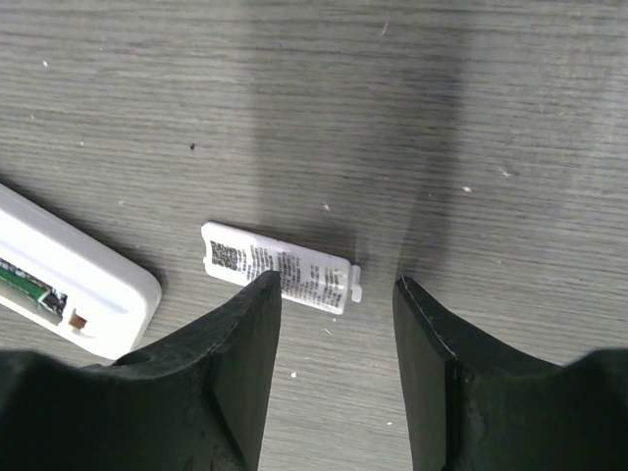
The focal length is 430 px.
I want to know how far the surface at (555, 110) is from the surface at (569, 312). In centimeters, please. Tell me briefly.
The straight-line distance between the surface at (555, 110) and the surface at (569, 312) is 7.1 centimetres.
what is distance of the surface at (555, 110) to the camera
In centimeters, please. Tell me briefly.
Seen from the camera, the surface at (555, 110) lies at a depth of 10.9 centimetres.
Looking at this photo, is the surface at (142, 42) farther from the camera than the surface at (611, 30)? Answer yes or no.
yes
How far is the surface at (213, 223) from me, looking through this camera (centimeters)? Tell me briefly.
Relative to the camera, the surface at (213, 223) sits at a depth of 15.6 centimetres.
